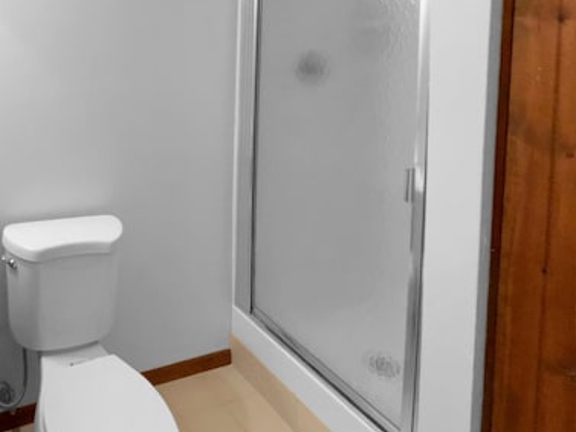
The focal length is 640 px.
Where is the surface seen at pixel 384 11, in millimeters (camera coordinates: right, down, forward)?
(286, -620, 1996)

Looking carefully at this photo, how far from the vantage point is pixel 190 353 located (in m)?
2.62

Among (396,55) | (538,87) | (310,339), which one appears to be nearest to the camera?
(538,87)

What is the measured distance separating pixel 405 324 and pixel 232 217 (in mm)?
882

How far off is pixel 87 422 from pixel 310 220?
1182 mm

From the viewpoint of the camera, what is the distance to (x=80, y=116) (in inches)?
83.6

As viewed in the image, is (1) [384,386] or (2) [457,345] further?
(1) [384,386]

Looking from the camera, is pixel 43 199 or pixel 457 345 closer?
pixel 457 345

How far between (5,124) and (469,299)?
58.1 inches

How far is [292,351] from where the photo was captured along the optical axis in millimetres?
2419

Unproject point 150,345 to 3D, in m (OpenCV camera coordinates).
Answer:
(-0.54, 0.51, 2.49)

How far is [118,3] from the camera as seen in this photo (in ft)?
6.98

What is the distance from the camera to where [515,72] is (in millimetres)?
1378

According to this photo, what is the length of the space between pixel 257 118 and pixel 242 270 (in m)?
0.62

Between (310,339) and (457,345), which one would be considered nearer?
(457,345)

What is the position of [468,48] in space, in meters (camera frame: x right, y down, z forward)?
(0.38, -0.36, 1.42)

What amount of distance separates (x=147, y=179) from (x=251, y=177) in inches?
17.4

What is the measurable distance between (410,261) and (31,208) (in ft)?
4.02

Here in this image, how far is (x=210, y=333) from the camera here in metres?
2.66

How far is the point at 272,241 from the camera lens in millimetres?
2560

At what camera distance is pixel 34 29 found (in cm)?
198

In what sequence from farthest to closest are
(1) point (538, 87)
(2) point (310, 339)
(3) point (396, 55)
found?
(2) point (310, 339)
(3) point (396, 55)
(1) point (538, 87)

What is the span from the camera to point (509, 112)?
1401 millimetres
